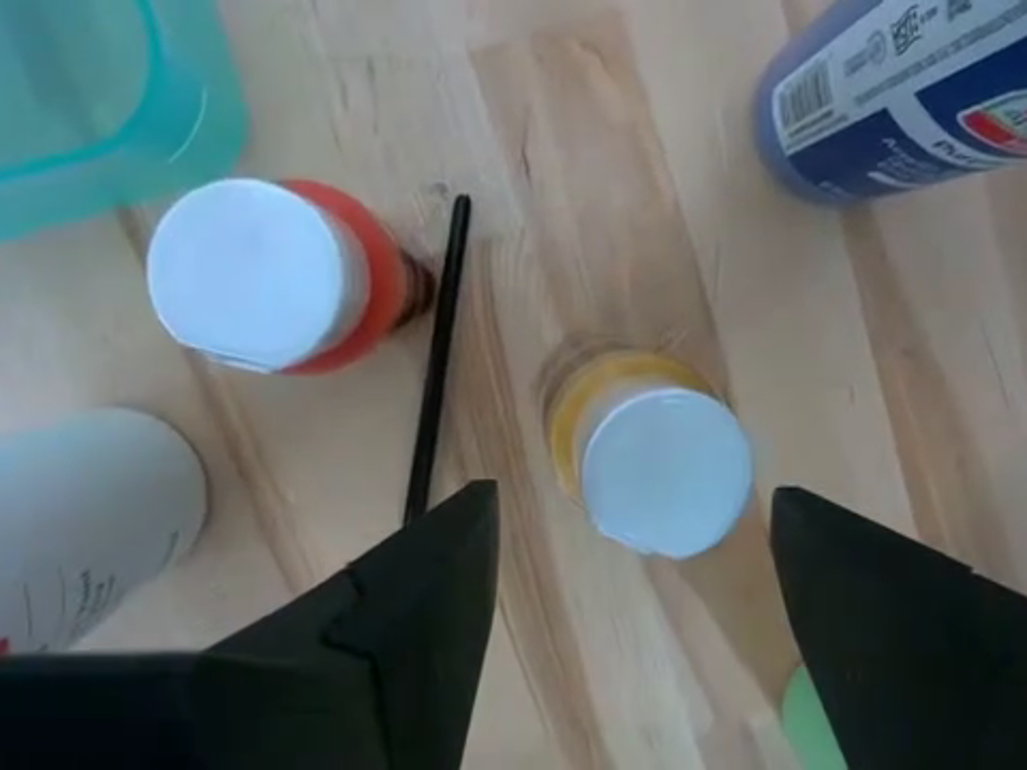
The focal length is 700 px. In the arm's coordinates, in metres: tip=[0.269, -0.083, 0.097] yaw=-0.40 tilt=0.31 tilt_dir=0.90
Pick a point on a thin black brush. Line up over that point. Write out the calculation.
Thin black brush: at (435, 353)
Spot straight below the gripper: (639, 512)
Offset right in the picture ~ -0.042 m
Offset up in the picture ~ 0.026 m
Picture right, in the arm's axes = (cos(yaw), sin(yaw)) = (cos(-0.40), sin(-0.40)) = (0.921, -0.389)
Picture up, in the arm's axes = (-sin(yaw), cos(yaw)) = (0.389, 0.921)
Move = offset right * picture right + offset up * picture up = -0.042 * (0.921, -0.389) + 0.026 * (0.389, 0.921) = (-0.029, 0.040) m
Goal = tip + move = (0.269, -0.083) + (-0.029, 0.040) = (0.240, -0.043) m
Distance to move = sqrt((-0.029)**2 + 0.040**2) = 0.049 m
Lined up before moving (within 0.02 m)? 0.049 >= 0.02, so no
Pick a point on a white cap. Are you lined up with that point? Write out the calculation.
White cap: at (666, 469)
Spot straight below the gripper: (639, 512)
Offset right in the picture ~ 0.004 m
Offset up in the picture ~ 0.007 m
Picture right, in the arm's axes = (cos(yaw), sin(yaw)) = (cos(-0.40), sin(-0.40)) = (0.921, -0.389)
Picture up, in the arm's axes = (-sin(yaw), cos(yaw)) = (0.389, 0.921)
Move = offset right * picture right + offset up * picture up = 0.004 * (0.921, -0.389) + 0.007 * (0.389, 0.921) = (0.006, 0.005) m
Goal = tip + move = (0.269, -0.083) + (0.006, 0.005) = (0.275, -0.078) m
Distance to move = sqrt(0.006**2 + 0.005**2) = 0.008 m
Lined up (within 0.02 m)? 0.008 < 0.02, so yes
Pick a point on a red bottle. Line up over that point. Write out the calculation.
Red bottle: at (266, 274)
Spot straight below the gripper: (639, 512)
Offset right in the picture ~ -0.053 m
Offset up in the picture ~ 0.036 m
Picture right, in the arm's axes = (cos(yaw), sin(yaw)) = (cos(-0.40), sin(-0.40)) = (0.921, -0.389)
Picture up, in the arm's axes = (-sin(yaw), cos(yaw)) = (0.389, 0.921)
Move = offset right * picture right + offset up * picture up = -0.053 * (0.921, -0.389) + 0.036 * (0.389, 0.921) = (-0.035, 0.054) m
Goal = tip + move = (0.269, -0.083) + (-0.035, 0.054) = (0.234, -0.029) m
Distance to move = sqrt((-0.035)**2 + 0.054**2) = 0.064 m
Lined up before moving (within 0.02 m)? 0.064 >= 0.02, so no
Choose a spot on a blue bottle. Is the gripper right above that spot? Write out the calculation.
Blue bottle: at (966, 88)
Spot straight below the gripper: (639, 512)
Offset right in the picture ~ 0.056 m
Offset up in the picture ~ 0.068 m
Picture right, in the arm's axes = (cos(yaw), sin(yaw)) = (cos(-0.40), sin(-0.40)) = (0.921, -0.389)
Picture up, in the arm's axes = (-sin(yaw), cos(yaw)) = (0.389, 0.921)
Move = offset right * picture right + offset up * picture up = 0.056 * (0.921, -0.389) + 0.068 * (0.389, 0.921) = (0.078, 0.041) m
Goal = tip + move = (0.269, -0.083) + (0.078, 0.041) = (0.347, -0.042) m
Distance to move = sqrt(0.078**2 + 0.041**2) = 0.088 m
Lined up (within 0.02 m)? 0.088 >= 0.02, so no
